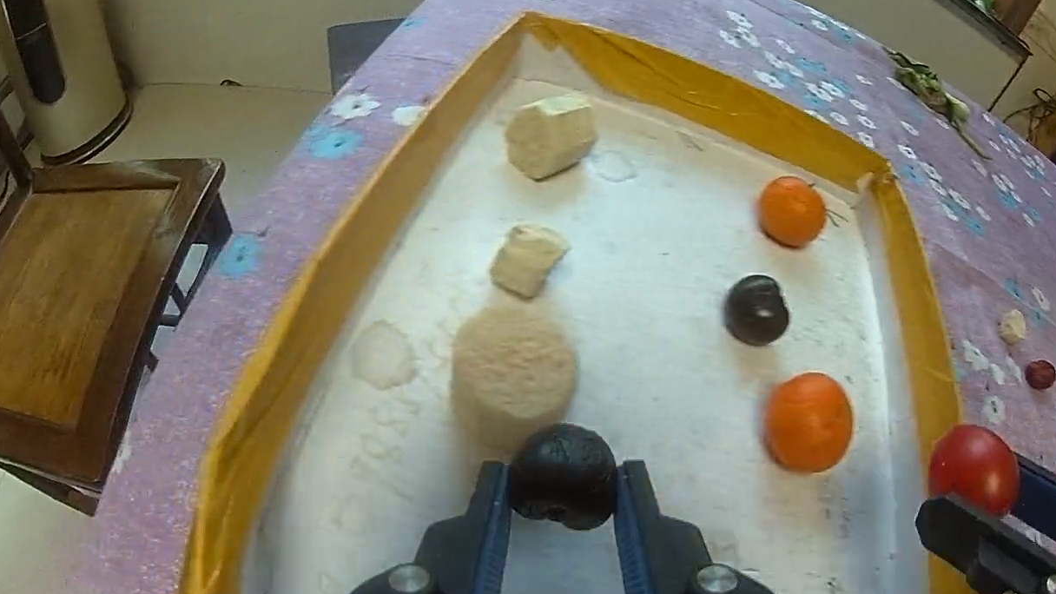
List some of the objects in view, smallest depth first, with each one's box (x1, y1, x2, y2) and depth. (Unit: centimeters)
1. beige round block: [451, 306, 578, 453], 14.6 cm
2. orange fruit: [764, 372, 854, 473], 16.4 cm
3. orange fruit: [758, 175, 827, 248], 23.2 cm

